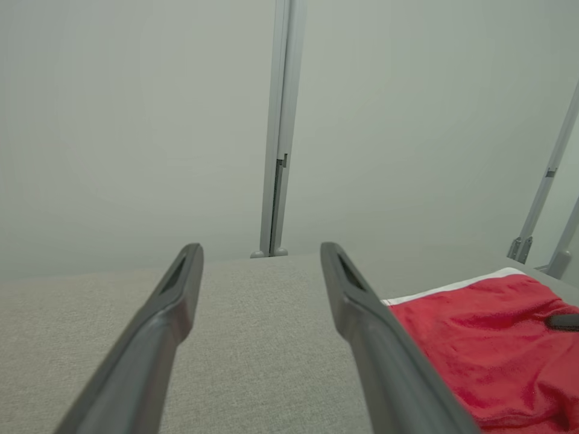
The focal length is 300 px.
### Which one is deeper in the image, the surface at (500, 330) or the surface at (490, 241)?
The surface at (490, 241)

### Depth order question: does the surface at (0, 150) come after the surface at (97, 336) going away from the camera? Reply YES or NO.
YES

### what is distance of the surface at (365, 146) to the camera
810 mm

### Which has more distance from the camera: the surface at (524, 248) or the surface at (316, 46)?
The surface at (524, 248)

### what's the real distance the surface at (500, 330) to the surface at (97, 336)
374 mm

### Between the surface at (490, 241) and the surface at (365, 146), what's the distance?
628 mm

